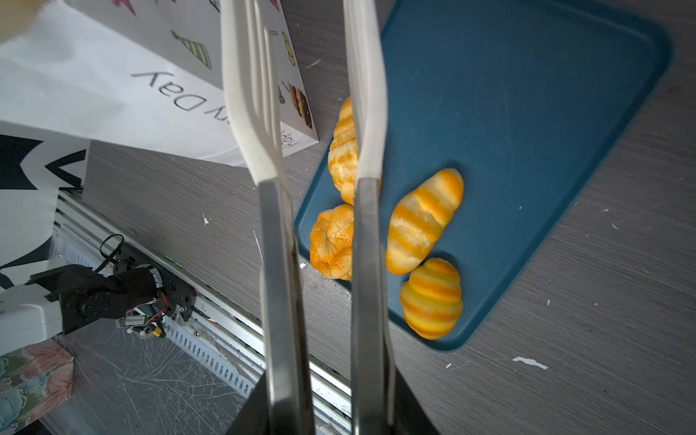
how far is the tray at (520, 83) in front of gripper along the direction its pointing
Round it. approximately 23 centimetres
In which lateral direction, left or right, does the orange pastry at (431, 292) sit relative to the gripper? right
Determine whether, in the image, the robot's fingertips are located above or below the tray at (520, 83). below
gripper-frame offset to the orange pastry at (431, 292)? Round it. right: 11 centimetres, down: 10 centimetres, forward: 15 centimetres
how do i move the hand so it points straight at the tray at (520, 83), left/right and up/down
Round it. right: 21 centimetres, up: 9 centimetres
